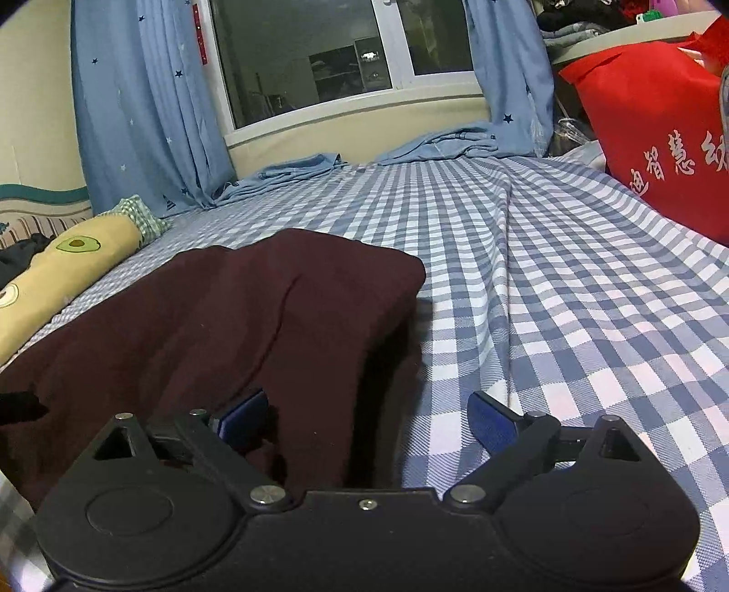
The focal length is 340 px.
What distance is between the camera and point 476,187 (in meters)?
0.597

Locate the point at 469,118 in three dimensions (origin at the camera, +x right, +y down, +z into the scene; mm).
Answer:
(401, -781, 1163)

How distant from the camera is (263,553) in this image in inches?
1.58

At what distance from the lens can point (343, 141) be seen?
1.293 m

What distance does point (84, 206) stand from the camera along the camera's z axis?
1.299 meters

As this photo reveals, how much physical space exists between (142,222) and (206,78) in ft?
2.706

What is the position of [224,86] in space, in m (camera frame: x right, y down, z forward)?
(-0.687, -1.079, 1.248)

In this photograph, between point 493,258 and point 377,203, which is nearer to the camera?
point 493,258

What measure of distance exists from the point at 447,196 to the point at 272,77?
4.117 feet

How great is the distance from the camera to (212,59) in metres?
1.150

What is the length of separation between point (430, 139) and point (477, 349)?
46.00 inches

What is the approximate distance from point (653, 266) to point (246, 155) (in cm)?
151.4

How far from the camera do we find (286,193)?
1.024m

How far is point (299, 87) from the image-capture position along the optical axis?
126.9 centimetres

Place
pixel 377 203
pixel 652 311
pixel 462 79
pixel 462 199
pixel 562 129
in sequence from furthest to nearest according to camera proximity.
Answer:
1. pixel 462 79
2. pixel 562 129
3. pixel 377 203
4. pixel 462 199
5. pixel 652 311

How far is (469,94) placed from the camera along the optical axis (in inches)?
44.07

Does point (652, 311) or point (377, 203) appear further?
point (377, 203)

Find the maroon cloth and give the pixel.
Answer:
(218, 313)
